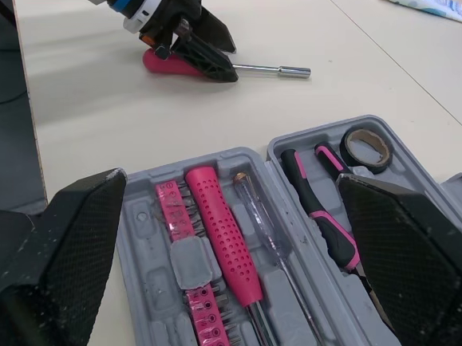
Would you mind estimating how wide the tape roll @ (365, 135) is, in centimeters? 4.4 cm
